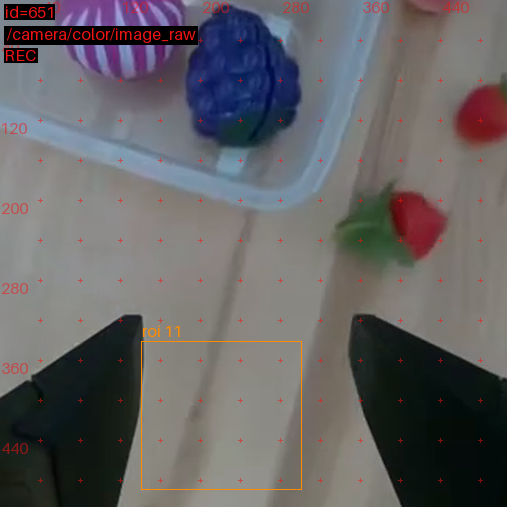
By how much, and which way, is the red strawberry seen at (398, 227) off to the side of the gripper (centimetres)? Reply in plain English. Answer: From here, 7.5 centimetres to the right.
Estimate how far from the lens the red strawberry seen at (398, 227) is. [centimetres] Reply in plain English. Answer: 22.2 centimetres or so.
